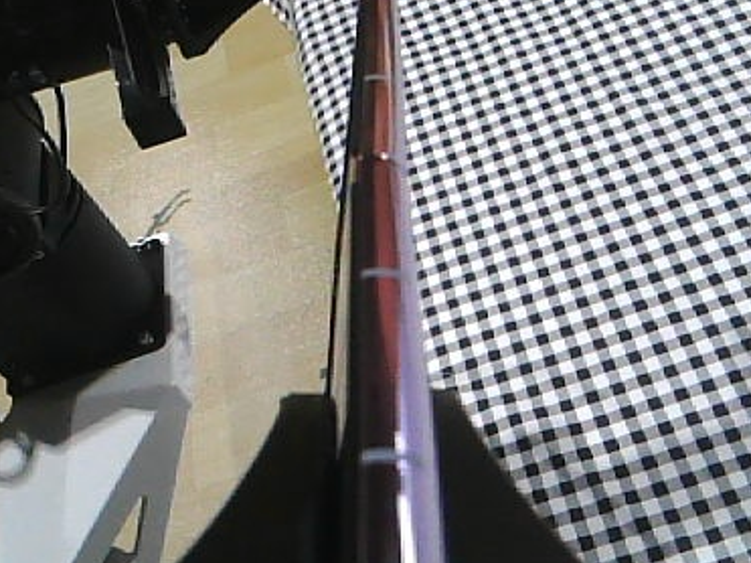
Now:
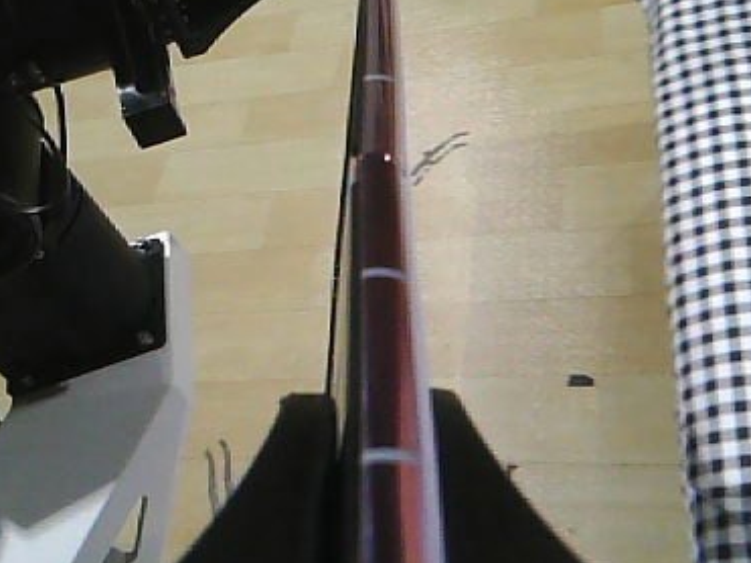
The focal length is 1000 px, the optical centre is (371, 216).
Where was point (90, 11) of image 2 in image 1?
moved
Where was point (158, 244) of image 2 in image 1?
moved
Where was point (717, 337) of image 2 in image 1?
hidden
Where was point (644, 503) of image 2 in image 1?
hidden
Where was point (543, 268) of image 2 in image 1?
[284, 277]
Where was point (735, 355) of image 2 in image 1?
hidden
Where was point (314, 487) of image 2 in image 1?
on the gripper
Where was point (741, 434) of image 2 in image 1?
hidden
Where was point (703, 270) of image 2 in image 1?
hidden
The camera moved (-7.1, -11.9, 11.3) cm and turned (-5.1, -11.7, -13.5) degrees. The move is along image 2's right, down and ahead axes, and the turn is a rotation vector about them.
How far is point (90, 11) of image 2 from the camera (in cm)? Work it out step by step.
In image 1: it moved, so can't triangulate
Estimated depth ~ 39.9 cm
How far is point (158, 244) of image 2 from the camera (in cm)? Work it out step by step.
In image 1: it moved, so can't triangulate
Estimated depth ~ 59.4 cm
